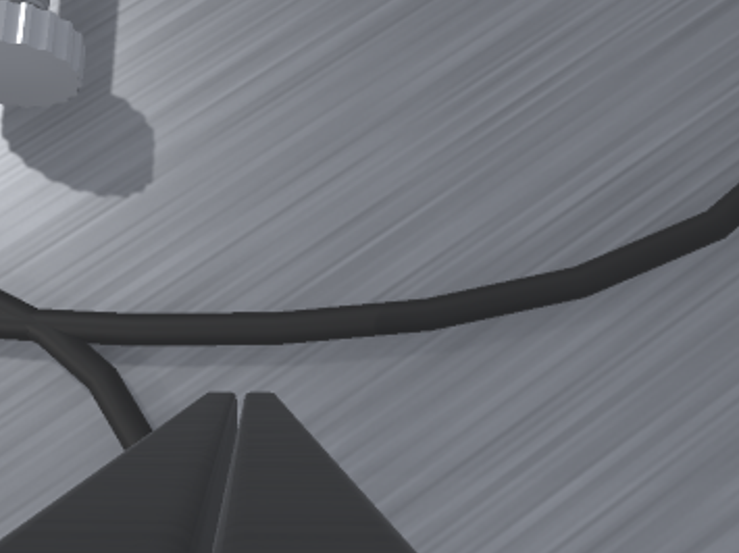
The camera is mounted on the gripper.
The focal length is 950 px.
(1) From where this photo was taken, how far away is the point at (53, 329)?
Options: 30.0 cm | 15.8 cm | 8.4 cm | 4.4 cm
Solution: 15.8 cm
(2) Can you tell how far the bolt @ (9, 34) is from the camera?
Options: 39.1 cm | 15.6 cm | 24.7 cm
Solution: 15.6 cm
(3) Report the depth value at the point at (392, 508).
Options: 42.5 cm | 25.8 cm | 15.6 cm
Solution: 15.6 cm
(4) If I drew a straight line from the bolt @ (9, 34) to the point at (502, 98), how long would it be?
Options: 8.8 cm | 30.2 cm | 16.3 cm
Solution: 8.8 cm
